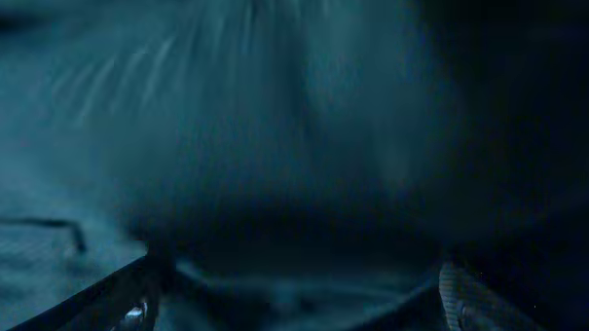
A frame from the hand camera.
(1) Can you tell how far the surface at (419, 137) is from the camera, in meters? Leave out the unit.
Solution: 0.096
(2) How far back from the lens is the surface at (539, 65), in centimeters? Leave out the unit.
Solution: 8.7
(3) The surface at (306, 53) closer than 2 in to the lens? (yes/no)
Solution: No.
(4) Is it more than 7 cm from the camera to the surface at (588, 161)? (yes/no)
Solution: Yes.
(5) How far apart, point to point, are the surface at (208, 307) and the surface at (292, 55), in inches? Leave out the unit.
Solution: 3.7
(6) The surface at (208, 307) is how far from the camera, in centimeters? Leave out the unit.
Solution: 11.6
